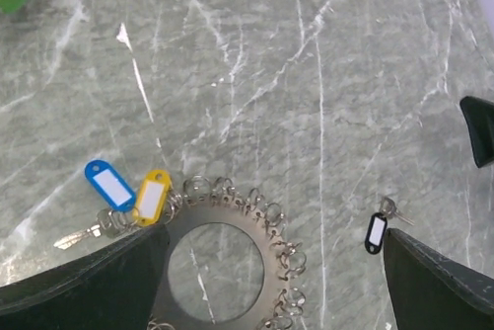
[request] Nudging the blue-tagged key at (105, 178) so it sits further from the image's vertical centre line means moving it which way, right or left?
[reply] Left
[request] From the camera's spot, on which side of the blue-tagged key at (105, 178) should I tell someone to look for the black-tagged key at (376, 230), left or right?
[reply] Right
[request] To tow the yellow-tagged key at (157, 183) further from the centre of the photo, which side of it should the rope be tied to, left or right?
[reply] Left
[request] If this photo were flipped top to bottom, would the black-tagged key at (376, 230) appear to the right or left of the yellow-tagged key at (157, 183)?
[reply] Right
